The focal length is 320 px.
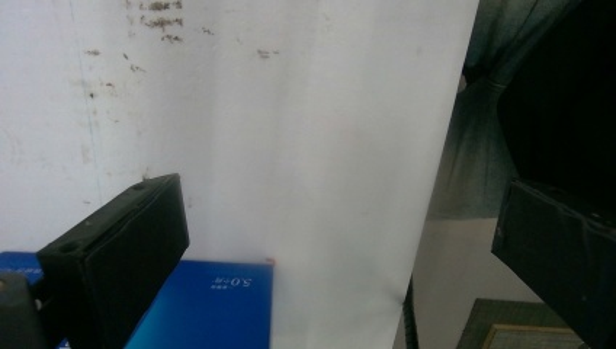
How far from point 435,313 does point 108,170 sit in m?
1.256

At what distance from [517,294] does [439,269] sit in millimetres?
356

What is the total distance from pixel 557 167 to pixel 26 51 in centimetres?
55.0

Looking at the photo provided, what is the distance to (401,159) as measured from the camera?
0.281 meters

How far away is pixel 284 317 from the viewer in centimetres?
33.2

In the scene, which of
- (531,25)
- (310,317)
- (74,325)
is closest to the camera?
(74,325)

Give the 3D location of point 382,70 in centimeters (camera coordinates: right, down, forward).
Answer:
(6.0, -8.4, 25.4)

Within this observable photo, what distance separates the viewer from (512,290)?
119.1 centimetres

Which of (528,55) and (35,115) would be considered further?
(528,55)

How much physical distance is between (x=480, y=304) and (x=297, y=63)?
1.303 m

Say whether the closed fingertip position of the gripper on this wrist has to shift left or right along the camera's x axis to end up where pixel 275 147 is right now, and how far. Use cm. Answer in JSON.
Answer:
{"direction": "left", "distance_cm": 3.8}

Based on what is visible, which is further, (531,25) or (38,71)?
(531,25)

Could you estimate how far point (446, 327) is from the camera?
1.226 meters

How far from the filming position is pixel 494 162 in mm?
452

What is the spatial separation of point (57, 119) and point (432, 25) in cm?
30.5

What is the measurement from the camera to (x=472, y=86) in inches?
18.74

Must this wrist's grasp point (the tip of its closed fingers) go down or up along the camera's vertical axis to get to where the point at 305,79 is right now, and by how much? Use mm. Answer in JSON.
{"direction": "up", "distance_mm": 84}

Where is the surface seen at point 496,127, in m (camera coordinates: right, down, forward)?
(0.260, -0.066, 0.434)

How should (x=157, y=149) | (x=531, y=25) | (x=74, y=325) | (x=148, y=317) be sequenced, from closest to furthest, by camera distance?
1. (x=74, y=325)
2. (x=148, y=317)
3. (x=157, y=149)
4. (x=531, y=25)

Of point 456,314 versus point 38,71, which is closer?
point 38,71

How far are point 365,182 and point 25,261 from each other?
0.305 metres

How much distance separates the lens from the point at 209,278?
279 mm

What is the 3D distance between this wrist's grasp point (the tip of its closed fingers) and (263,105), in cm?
16.3

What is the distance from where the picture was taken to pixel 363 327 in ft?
1.129

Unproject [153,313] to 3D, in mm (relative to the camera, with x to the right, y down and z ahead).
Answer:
(-116, 103, 234)

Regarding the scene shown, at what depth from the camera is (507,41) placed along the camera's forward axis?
1.250 ft

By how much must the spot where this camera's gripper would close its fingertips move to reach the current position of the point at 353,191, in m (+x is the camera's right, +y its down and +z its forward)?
(0.032, 0.007, 0.174)
